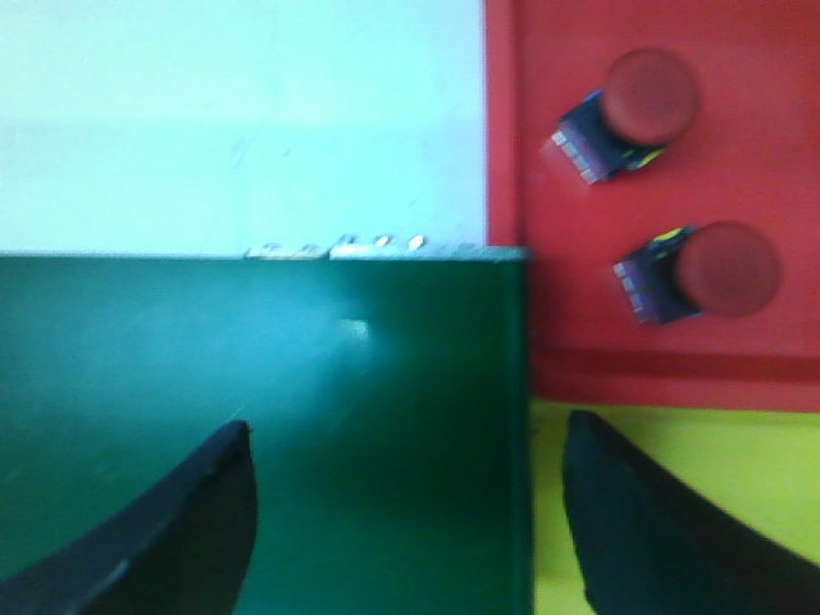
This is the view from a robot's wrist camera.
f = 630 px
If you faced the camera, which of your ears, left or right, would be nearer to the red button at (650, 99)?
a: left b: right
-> a
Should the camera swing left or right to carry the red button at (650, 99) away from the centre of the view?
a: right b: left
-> b
